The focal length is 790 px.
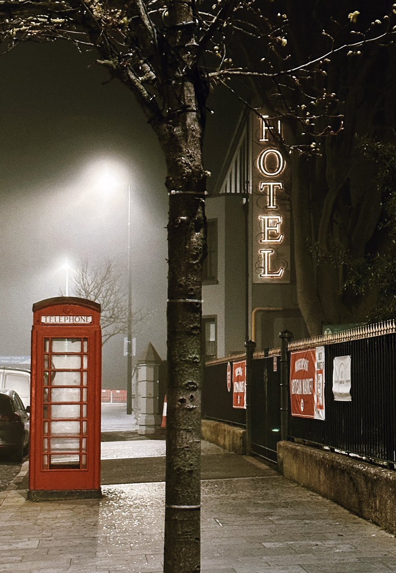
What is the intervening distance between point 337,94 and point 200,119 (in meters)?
15.4

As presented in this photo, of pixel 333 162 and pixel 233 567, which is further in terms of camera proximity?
pixel 333 162

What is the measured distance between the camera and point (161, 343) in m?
76.9

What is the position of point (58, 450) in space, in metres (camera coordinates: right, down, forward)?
(-1.83, 2.15, 10.36)

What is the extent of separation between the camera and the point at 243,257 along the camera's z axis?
24.7 metres

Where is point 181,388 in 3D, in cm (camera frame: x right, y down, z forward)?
(-10, 61, 470)

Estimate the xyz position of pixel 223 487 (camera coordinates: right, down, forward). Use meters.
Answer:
(0.36, 2.79, 10.93)

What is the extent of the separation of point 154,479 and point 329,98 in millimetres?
7146

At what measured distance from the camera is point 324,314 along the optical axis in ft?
65.2

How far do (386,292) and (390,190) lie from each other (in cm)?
200

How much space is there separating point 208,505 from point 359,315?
37.2 ft

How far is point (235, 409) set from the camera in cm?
1675

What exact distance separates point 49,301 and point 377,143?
810cm

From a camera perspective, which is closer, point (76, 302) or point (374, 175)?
point (76, 302)

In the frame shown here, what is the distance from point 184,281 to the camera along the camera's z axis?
4.82 metres

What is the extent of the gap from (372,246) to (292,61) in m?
5.23

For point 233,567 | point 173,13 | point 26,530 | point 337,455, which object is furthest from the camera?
point 337,455

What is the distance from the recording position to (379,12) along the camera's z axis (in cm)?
1923

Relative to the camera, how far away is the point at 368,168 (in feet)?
69.7

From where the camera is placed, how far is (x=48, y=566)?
662cm

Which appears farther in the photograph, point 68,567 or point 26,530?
point 26,530

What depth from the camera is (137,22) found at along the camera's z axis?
16.3 ft

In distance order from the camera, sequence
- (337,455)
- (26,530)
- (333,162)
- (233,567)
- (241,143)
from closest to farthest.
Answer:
(233,567) < (26,530) < (337,455) < (333,162) < (241,143)
